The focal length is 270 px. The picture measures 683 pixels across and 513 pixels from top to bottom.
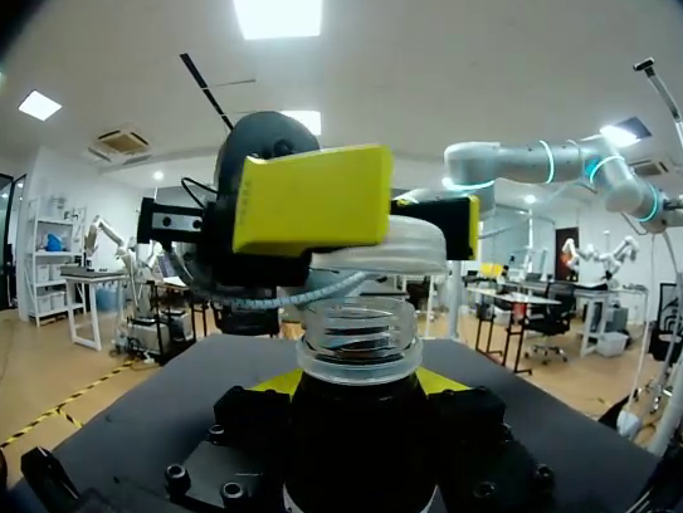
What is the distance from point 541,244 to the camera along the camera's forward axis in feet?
12.980

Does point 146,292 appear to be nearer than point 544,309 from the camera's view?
Yes

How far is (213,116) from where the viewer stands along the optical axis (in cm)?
203.9

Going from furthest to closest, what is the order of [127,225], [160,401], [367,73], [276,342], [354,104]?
[127,225] > [354,104] > [367,73] > [276,342] > [160,401]

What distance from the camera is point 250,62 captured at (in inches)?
55.67

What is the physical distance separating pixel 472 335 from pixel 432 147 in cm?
235.4

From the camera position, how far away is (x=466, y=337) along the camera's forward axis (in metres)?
2.947

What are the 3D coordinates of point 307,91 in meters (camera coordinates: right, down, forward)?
(-0.283, -1.320, 1.823)

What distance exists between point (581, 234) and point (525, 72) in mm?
3993

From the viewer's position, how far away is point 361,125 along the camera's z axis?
92.53 inches

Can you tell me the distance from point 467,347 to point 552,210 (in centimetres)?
513.9

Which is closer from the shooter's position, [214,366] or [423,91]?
[214,366]

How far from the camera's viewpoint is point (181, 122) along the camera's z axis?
6.712 feet

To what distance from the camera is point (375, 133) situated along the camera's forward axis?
2.507 metres

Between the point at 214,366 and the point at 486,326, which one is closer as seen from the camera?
the point at 214,366

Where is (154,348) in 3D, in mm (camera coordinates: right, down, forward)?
(-1460, 699, 1600)

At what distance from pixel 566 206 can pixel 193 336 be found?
6151 millimetres

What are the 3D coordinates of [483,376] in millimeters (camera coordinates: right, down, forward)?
(272, 231, 423)

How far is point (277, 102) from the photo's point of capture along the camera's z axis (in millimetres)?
1955

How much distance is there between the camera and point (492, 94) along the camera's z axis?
1.600 metres

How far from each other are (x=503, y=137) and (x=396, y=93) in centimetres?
130.7

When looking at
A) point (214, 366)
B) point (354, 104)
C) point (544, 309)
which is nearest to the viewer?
point (214, 366)

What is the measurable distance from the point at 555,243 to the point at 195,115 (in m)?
5.862
